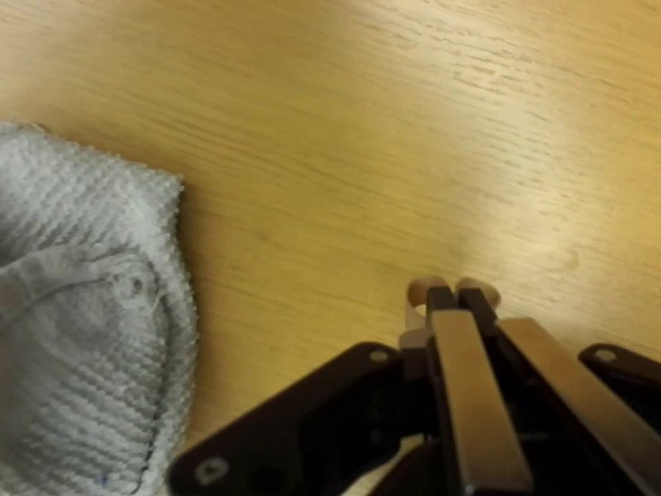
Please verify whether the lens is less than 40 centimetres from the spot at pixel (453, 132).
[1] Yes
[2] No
[1] Yes
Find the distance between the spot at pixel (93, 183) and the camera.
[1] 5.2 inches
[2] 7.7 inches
[2] 7.7 inches
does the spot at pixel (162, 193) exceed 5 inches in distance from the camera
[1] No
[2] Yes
[2] Yes
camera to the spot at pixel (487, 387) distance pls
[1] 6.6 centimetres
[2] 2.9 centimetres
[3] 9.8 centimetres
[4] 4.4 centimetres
[3] 9.8 centimetres
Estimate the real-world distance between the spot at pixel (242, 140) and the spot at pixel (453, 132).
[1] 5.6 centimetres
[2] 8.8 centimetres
[2] 8.8 centimetres
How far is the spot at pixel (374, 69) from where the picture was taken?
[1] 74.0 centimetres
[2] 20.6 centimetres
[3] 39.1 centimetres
[2] 20.6 centimetres
